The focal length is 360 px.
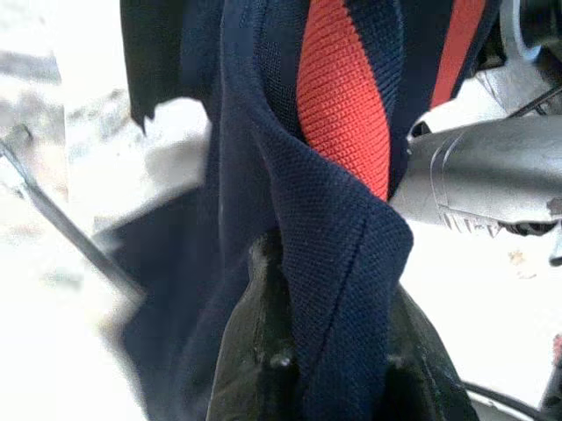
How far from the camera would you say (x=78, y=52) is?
2.703ft

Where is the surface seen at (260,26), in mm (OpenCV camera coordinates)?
(-6, -43, 83)

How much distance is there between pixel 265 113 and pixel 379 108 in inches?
0.86

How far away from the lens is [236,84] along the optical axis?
0.09 metres

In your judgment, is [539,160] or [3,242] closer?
[539,160]

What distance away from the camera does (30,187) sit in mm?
428

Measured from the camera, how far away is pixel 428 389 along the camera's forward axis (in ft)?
0.18

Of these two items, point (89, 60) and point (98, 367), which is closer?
point (98, 367)

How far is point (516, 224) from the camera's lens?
0.28m

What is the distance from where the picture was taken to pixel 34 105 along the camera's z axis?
0.76 meters

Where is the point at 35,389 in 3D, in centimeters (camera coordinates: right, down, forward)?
(-43.8, 31.6, 62.7)

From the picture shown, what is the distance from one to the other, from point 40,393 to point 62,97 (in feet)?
1.96

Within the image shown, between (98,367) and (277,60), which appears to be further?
(98,367)

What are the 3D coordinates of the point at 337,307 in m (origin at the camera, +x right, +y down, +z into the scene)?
(0.008, 0.015, 0.054)

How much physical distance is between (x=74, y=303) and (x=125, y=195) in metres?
0.23

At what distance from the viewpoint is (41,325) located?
65.2cm

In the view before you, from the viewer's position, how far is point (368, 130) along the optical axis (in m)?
0.07

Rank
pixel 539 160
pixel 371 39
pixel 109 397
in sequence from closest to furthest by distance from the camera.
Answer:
pixel 371 39 < pixel 539 160 < pixel 109 397

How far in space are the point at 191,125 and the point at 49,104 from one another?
0.30 metres

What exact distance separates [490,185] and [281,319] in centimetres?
26.9

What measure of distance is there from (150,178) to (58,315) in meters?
0.32

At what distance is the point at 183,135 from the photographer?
82.2cm

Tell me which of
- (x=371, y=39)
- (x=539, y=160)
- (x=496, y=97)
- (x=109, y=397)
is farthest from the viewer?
(x=496, y=97)
